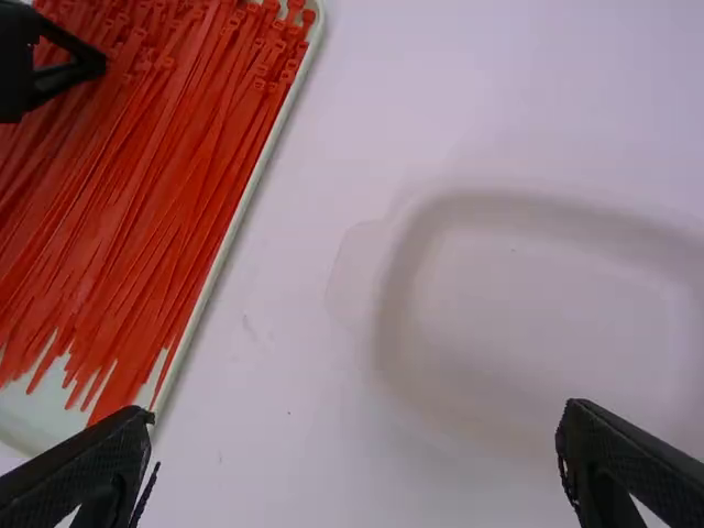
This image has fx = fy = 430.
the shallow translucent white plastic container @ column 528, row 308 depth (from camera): 25.2 centimeters
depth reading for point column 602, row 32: 28.6 centimeters
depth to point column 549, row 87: 28.3 centimeters
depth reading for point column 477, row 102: 28.9 centimeters
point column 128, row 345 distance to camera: 28.5 centimeters
